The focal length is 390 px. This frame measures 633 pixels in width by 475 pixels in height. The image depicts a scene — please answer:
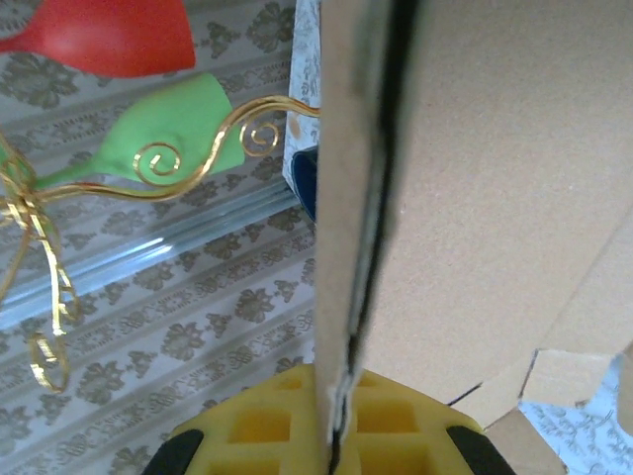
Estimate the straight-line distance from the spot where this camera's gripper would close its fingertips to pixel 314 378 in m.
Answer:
0.016

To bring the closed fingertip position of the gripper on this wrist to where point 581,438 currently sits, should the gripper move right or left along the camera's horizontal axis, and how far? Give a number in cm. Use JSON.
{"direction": "right", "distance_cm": 23.5}

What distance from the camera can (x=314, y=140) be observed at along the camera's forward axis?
0.566 metres

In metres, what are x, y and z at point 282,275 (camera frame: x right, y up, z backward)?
(-0.070, -0.073, -0.734)

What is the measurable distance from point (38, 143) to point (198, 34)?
229 mm

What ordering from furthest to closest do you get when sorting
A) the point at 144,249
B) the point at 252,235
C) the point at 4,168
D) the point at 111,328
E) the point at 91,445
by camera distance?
1. the point at 252,235
2. the point at 144,249
3. the point at 111,328
4. the point at 91,445
5. the point at 4,168

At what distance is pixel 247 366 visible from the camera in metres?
0.649

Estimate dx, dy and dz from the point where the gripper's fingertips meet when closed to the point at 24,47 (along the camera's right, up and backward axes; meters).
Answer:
(-0.217, 0.175, -0.187)

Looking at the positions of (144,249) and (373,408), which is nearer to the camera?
(373,408)

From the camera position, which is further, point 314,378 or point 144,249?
point 144,249

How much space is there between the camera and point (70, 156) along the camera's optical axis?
0.487 metres

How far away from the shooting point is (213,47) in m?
0.469

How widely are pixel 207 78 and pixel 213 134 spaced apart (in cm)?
5.1

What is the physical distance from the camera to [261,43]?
49.9cm

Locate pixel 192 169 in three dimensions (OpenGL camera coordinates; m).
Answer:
(-0.102, 0.054, -0.310)

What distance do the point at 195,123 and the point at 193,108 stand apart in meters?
0.013

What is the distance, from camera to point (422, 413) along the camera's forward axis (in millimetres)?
67

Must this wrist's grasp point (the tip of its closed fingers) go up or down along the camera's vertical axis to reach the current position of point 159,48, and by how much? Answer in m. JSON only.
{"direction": "up", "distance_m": 0.181}

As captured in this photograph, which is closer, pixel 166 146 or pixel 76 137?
pixel 166 146

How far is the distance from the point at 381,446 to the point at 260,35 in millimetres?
525

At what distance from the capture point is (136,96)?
46.9cm

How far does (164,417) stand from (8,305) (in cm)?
31.5

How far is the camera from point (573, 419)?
34.1 cm

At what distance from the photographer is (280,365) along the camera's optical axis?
65.6cm

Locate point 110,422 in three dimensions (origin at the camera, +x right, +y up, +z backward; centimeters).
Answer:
(-32.0, -28.3, -58.4)

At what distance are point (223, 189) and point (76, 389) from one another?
1.313ft

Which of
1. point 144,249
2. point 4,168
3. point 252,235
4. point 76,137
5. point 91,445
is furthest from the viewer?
point 252,235
